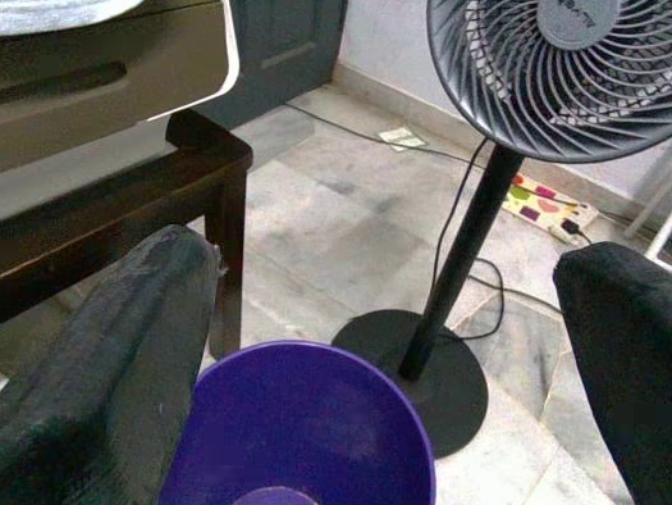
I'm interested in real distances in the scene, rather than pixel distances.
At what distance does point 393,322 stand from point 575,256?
92.4 cm

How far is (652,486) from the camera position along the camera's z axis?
0.073 meters

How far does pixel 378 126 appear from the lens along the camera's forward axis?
1534 mm

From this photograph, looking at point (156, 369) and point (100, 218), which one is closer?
point (156, 369)

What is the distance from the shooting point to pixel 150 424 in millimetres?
71

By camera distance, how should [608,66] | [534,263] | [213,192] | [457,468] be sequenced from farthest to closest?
[534,263] → [457,468] → [213,192] → [608,66]

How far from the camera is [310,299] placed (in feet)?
3.416

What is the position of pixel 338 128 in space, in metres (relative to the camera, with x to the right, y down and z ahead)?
(0.007, -0.360, 1.488)

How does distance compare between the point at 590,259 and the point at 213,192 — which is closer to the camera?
the point at 590,259

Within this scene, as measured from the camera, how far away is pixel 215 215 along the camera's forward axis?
68.0 cm

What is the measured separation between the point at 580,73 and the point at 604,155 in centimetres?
7.4

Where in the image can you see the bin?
[309, 444]

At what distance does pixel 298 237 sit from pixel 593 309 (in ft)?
3.532

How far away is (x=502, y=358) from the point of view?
39.72 inches

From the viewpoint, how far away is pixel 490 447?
34.51 inches

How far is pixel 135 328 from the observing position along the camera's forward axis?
0.067m

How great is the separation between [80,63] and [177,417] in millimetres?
386

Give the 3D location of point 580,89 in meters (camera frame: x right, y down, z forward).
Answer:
(0.209, -0.140, 0.429)
